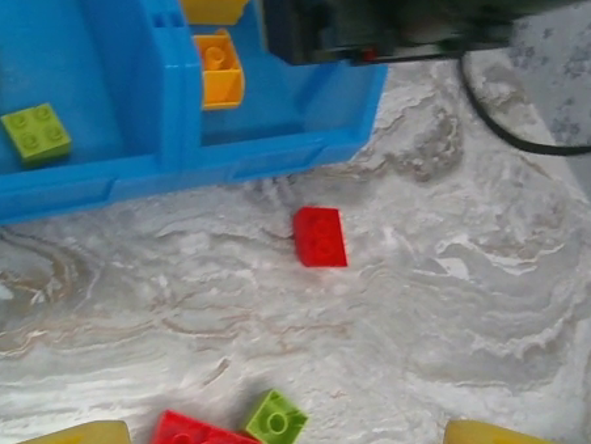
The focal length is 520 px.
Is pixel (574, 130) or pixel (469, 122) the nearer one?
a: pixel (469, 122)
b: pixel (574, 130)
a
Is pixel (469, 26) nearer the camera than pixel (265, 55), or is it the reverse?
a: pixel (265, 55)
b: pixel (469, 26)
b
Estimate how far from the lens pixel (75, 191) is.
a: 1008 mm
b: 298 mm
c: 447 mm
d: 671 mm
b
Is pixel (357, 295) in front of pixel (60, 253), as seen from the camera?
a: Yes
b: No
b
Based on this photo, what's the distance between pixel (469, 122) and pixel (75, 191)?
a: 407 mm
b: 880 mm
a
